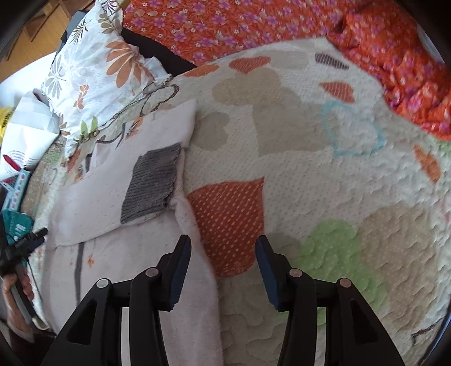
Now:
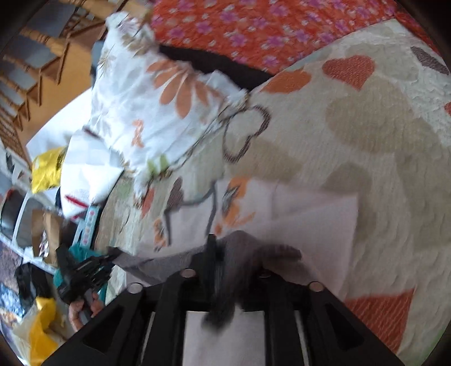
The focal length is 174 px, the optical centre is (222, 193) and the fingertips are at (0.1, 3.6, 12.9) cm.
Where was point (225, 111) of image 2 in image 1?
[149, 86]
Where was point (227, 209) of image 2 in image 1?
[129, 134]
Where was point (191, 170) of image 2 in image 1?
[114, 129]
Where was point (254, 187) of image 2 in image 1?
[147, 117]
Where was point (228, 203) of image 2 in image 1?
[130, 131]
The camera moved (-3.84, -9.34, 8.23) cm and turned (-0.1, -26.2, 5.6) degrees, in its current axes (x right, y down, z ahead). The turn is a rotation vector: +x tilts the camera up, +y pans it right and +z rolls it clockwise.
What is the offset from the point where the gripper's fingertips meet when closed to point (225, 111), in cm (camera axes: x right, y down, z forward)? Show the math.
Same point in image 1: (149, 86)
Lens distortion: too large to triangulate
Depth ≈ 31.1 cm
Right of the camera ≈ 0.4 cm
Down from the camera ≈ -16.0 cm
From the fingertips = (right, down, depth) - fingertips = (0.4, -16.0, 31.1) - (0.1, 3.6, 12.9) = (0.3, -19.6, 18.2) cm
If I closed now, would that point be between the fingertips? no
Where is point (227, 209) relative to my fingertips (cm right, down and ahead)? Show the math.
Same point in image 1: (129, 134)
Lens distortion: too large to triangulate
Depth ≈ 21.2 cm
Right of the camera = (x - centre x) × depth / focal length = (227 - 222) × 21.2 / 174 = 0.6 cm
Down from the camera = (y - centre y) × depth / focal length = (209 - 193) × 21.2 / 174 = 1.9 cm
From the fingertips = (right, down, depth) - fingertips = (0.6, 1.9, 21.2) - (0.1, 3.6, 12.9) = (0.5, -1.7, 8.3) cm
If I closed now, would that point be between the fingertips? no
